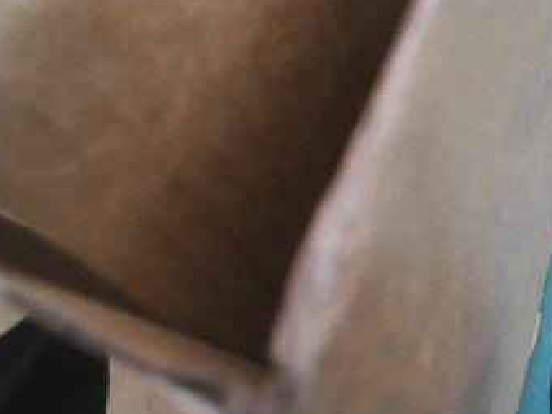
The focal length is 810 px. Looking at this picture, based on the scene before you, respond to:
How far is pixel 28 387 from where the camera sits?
96 mm

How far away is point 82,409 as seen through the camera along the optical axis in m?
0.115

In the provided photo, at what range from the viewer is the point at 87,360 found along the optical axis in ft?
0.380

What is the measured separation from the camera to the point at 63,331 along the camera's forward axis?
10.9 cm
